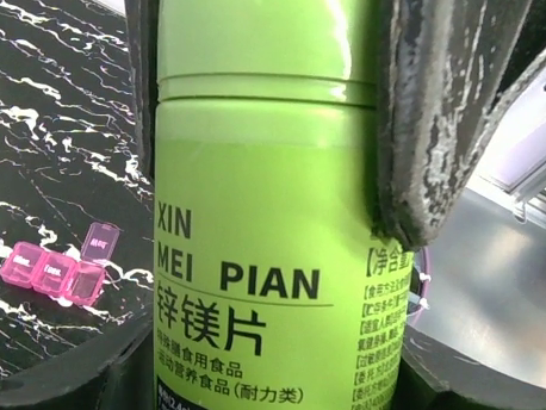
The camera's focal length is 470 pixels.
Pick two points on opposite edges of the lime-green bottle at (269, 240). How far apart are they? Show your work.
Actual size ≈ 4.2 cm
Endpoints: (155, 240), (388, 240)
Size in pixels = 388 − 155 = 233 px
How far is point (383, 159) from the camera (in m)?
0.064
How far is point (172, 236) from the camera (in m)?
0.083
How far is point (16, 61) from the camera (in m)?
0.584
